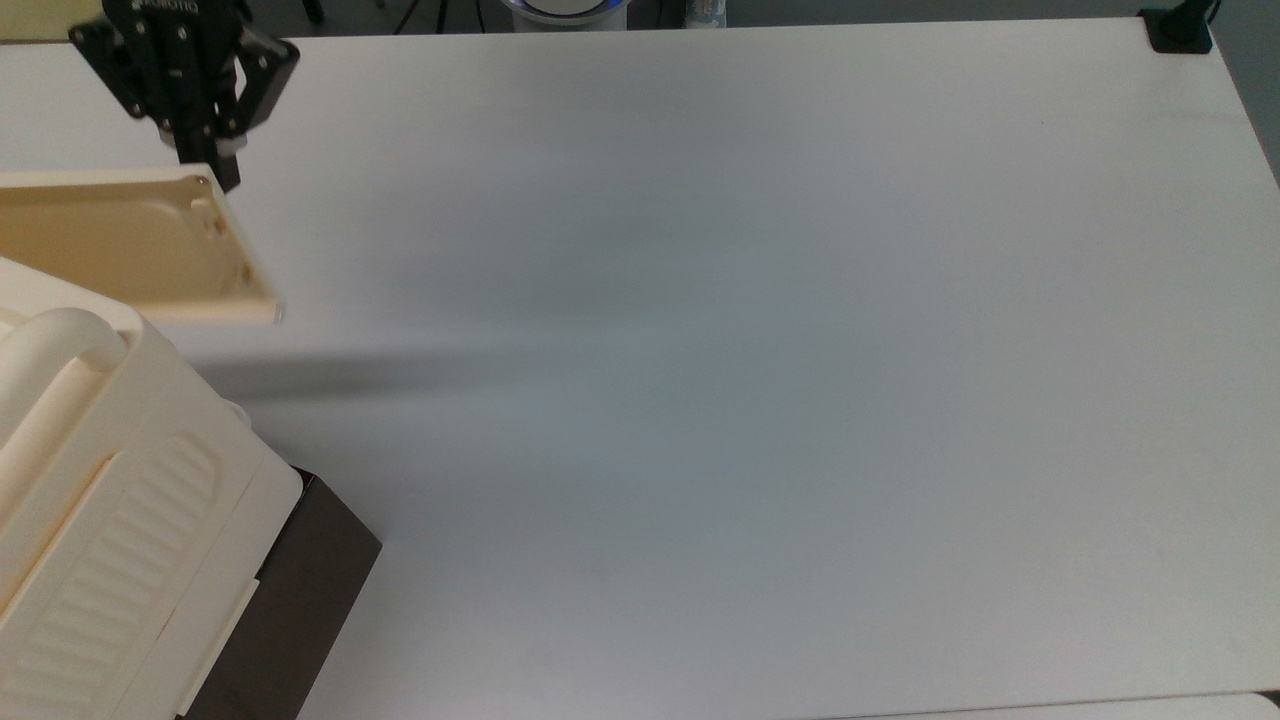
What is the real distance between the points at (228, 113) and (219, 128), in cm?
1.5
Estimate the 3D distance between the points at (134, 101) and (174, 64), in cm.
4.1
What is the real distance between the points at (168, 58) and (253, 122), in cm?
5.4
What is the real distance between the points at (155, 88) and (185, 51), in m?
0.037
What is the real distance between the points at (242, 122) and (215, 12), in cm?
6.2
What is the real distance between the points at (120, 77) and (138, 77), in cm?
2.1
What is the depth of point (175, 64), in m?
0.511
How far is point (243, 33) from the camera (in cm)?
49.8
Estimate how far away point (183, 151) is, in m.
0.544
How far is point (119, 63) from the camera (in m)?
0.523
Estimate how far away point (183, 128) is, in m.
0.539
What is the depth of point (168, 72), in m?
0.516
